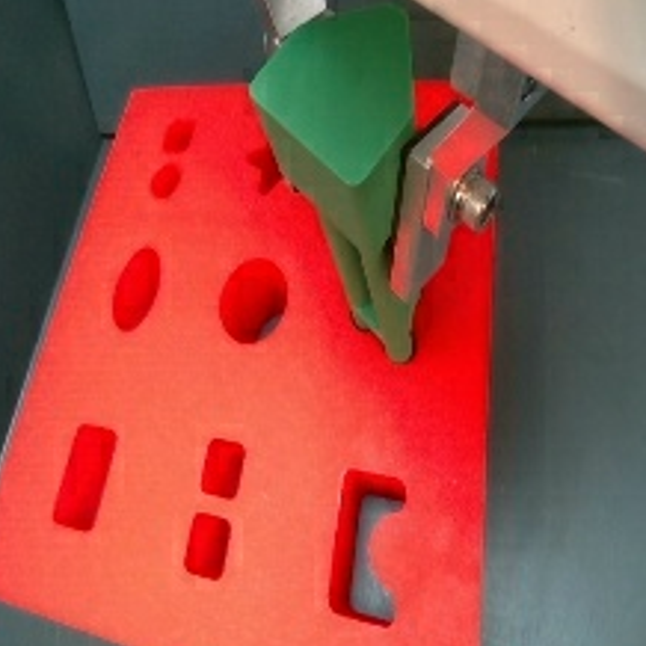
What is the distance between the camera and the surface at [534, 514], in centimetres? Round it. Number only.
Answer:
22
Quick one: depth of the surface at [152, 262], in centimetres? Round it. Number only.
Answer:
26
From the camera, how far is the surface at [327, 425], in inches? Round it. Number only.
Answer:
8
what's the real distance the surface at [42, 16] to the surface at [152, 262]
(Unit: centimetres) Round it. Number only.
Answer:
18
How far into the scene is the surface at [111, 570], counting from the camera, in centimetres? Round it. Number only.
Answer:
20
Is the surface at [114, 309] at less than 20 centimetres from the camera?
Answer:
nope
